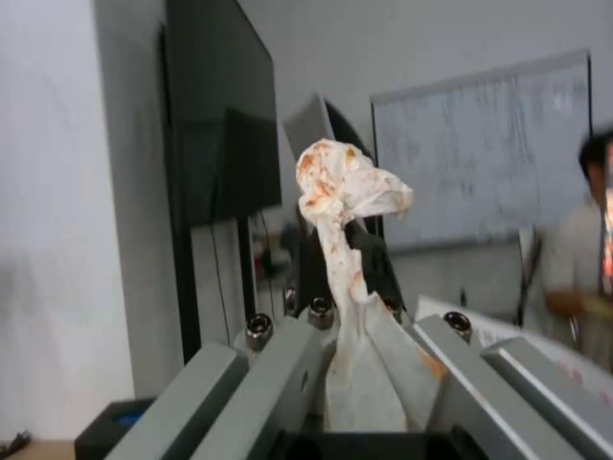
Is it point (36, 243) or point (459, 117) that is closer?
point (36, 243)

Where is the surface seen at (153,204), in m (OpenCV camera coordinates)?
(-0.471, -0.057, 0.949)

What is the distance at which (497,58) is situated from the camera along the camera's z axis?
246.4 centimetres

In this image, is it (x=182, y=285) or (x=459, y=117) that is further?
(x=459, y=117)

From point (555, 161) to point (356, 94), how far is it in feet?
5.353

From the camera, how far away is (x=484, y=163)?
2525mm

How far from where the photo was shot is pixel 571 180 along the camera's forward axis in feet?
8.057

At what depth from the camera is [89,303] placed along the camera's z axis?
835mm

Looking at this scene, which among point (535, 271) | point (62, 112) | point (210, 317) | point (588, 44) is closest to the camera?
point (62, 112)

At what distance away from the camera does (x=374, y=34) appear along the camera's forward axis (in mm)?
2584

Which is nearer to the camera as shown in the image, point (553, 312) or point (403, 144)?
point (553, 312)

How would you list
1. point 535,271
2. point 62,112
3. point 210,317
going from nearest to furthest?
point 62,112 < point 210,317 < point 535,271

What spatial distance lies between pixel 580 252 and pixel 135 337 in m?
1.861

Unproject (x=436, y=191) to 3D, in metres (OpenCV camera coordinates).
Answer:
(1.075, -0.240, 2.591)

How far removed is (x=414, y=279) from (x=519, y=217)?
916 mm

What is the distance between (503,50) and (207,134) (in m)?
2.539

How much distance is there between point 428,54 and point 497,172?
91.3 centimetres

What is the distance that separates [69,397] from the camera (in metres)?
0.869

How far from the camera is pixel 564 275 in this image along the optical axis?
147.1 centimetres

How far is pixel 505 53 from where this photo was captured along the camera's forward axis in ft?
8.041

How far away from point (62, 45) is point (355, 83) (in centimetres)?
221.8

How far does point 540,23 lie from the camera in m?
2.396

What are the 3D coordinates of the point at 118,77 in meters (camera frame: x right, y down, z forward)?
(-0.502, -0.303, 0.821)
